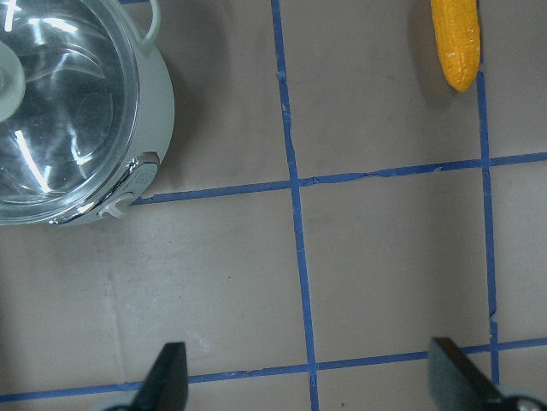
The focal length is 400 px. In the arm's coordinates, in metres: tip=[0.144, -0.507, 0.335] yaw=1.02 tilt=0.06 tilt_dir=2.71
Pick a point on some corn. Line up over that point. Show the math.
Corn: pixel (455, 16)
Spot straight below the gripper: (288, 241)
Error right in the picture ≈ 0.188 m
Error up in the picture ≈ 0.252 m
Picture right, in the arm's axes = (cos(yaw), sin(yaw)) = (cos(1.02), sin(1.02)) = (0.523, 0.852)
Picture up, in the arm's axes = (-sin(yaw), cos(yaw)) = (-0.852, 0.523)
Move = error right * picture right + error up * picture up = 0.188 * (0.523, 0.852) + 0.252 * (-0.852, 0.523) = (-0.116, 0.292) m
New position = tip + move = (0.144, -0.507) + (-0.116, 0.292) = (0.028, -0.215) m
Distance to move = sqrt((-0.116)^2 + 0.292^2) = 0.314 m
Lined up to begin with (within 0.02 m)? 0.314 >= 0.02, so no
